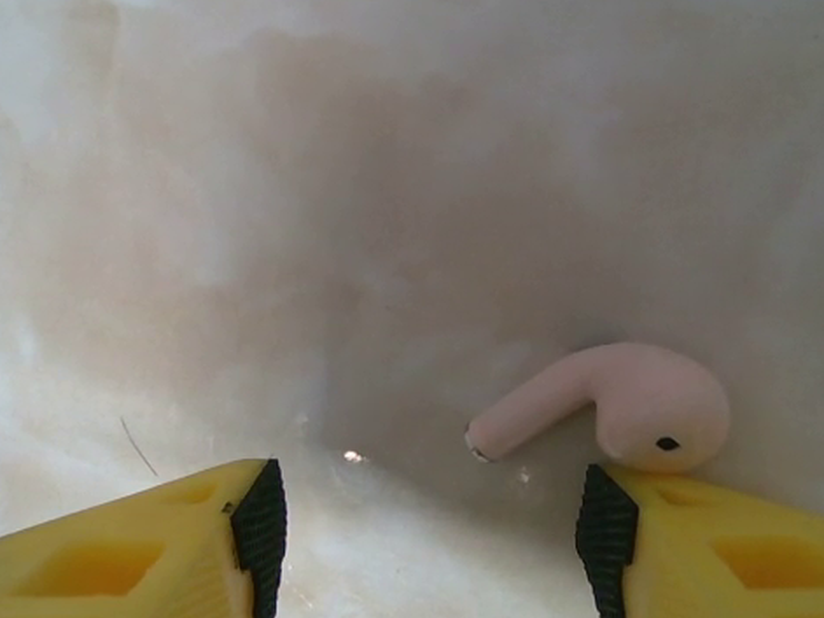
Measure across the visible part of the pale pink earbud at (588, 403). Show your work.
Physical size ≈ 2.9 cm
Endpoints: (502, 397), (728, 413)
Size in pixels = sqrt((728 - 502)^2 + (413 - 397)^2) = 227 px
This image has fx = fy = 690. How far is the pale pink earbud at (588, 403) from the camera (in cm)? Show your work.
Depth = focal length * physical size / size in pixels = 690 * 2.9 / 227 = 8.8 cm
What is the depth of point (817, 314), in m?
0.079
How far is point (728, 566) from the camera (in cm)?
7.0
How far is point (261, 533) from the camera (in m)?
0.086
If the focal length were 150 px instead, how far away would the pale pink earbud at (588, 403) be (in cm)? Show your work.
Depth = focal length * physical size / size in pixels = 150 * 2.9 / 227 = 1.9 cm
